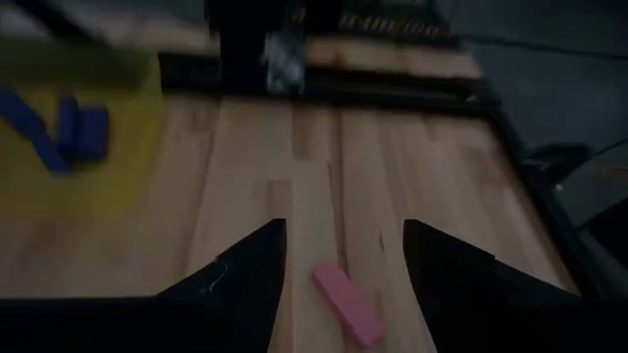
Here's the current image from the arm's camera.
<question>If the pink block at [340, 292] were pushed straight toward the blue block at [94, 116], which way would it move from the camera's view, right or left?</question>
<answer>left</answer>
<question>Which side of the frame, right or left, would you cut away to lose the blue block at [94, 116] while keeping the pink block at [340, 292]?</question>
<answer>left</answer>
